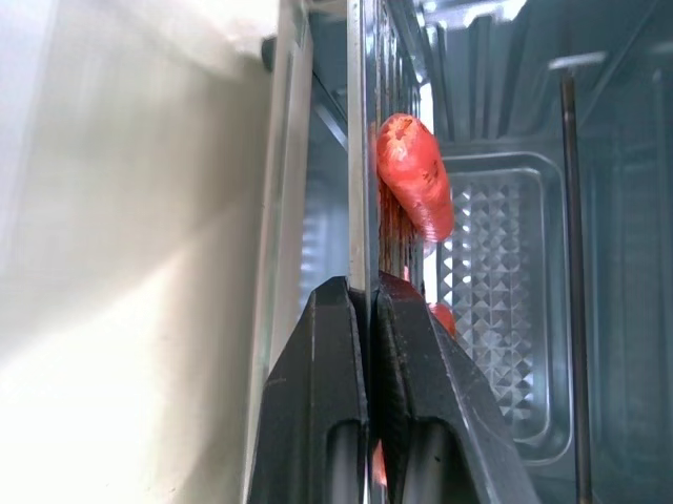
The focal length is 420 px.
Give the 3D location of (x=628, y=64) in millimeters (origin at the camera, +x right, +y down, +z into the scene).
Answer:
(151, -95, 208)

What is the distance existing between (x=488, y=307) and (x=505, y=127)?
0.400 ft

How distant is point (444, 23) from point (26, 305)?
193 mm

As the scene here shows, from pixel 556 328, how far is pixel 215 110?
0.25 metres

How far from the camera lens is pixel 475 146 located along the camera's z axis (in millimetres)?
289

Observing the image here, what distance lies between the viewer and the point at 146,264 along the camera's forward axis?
0.525 feet

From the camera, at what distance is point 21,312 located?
115mm

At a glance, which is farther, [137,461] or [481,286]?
[481,286]

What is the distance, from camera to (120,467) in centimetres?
14.3

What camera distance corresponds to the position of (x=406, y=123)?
98mm

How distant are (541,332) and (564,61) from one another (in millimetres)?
166

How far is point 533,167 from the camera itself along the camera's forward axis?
0.950 feet

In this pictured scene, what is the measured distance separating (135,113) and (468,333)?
24.0 centimetres

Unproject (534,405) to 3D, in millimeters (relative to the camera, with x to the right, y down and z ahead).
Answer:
(133, 101, 269)

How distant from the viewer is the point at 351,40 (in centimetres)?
9.5

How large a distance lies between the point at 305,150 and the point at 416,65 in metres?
0.08

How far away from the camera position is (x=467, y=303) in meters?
0.29

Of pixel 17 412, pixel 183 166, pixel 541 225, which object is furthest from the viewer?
pixel 541 225

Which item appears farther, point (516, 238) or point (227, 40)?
point (516, 238)

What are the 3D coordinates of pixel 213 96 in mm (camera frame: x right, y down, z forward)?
(-56, -75, 198)

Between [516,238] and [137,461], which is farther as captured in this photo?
[516,238]

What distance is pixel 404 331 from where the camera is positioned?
0.227 ft

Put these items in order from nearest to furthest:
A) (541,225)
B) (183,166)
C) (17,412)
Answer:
(17,412), (183,166), (541,225)
